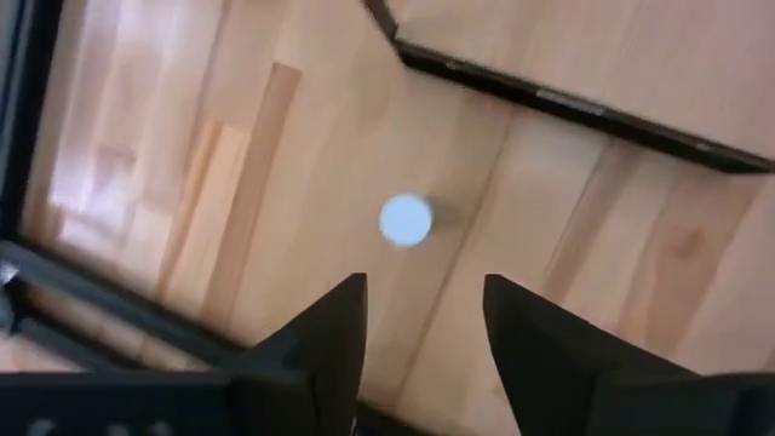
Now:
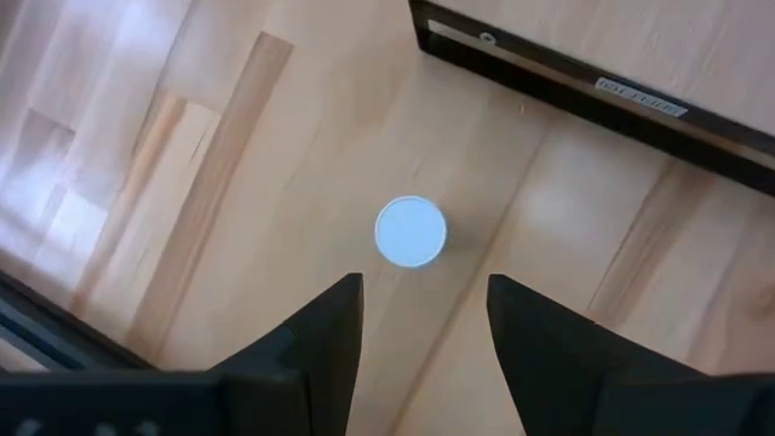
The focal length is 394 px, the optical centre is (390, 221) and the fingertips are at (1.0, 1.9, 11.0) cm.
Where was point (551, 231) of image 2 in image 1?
[519, 205]
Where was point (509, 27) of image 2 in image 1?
[466, 54]
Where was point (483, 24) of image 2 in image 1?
[446, 57]
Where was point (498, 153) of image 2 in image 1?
[472, 144]
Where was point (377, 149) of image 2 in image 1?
[376, 150]
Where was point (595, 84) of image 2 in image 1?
[537, 94]
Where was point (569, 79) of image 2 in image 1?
[520, 86]
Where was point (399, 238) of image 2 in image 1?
[396, 228]
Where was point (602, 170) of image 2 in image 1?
[556, 151]
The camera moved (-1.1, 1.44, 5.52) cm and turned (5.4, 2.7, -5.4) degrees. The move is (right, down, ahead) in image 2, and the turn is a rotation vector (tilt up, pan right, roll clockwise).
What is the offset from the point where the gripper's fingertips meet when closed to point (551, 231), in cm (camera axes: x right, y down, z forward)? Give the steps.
Match in image 1: (519, 205)
Lens distortion: small
With the camera's turn undone = (519, 205) rotated by (-5.4, -2.7, 5.4) degrees = (498, 253)
Disparity in x = 498 - 551 = -53 px
Pixels from centre = 498 - 390 = 108 px
Depth = (focal length * move right - pixels from centre * move ahead) / disparity = (394 * (-1.1) - 108 * 5.52) / (-53) = (-433.4 - 596.16) / (-53) = -1029.56 / (-53) = 19.4 cm
Right of the camera = (x - centre x) * depth / focal length = (551 - 390) * 19.4 / 394 = 7.9 cm
Down from the camera = (y - centre y) * depth / focal length = (231 - 221) * 19.4 / 394 = 0.5 cm
Offset = (right, down, depth) - fingertips = (7.9, 0.5, 19.4) - (1.0, 1.9, 11.0) = (6.9, -1.4, 8.4) cm
If I closed now, would that point be between the fingertips? no
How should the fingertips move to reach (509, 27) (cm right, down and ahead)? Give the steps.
Match in image 1: (466, 54)
Lens distortion: small
With the camera's turn undone = (466, 54) rotated by (-5.4, -2.7, 5.4) degrees = (458, 104)
Disparity in y = 104 - 27 = 77 px
Pixels from centre = 104 - 221 = -117 px
Depth = (focal length * move down - pixels from centre * move ahead) / disparity = (394 * 1.44 - (-117) * 5.52) / 77 = (567.36 - (-645.84)) / 77 = 1213.2 / 77 = 15.8 cm
Right of the camera = (x - centre x) * depth / focal length = (509 - 390) * 15.8 / 394 = 4.8 cm
Down from the camera = (y - centre y) * depth / focal length = (27 - 221) * 15.8 / 394 = -7.8 cm
Offset = (right, down, depth) - fingertips = (4.8, -7.8, 15.8) - (1.0, 1.9, 11.0) = (3.8, -9.7, 4.8) cm
If I closed now, would that point be between the fingertips? no
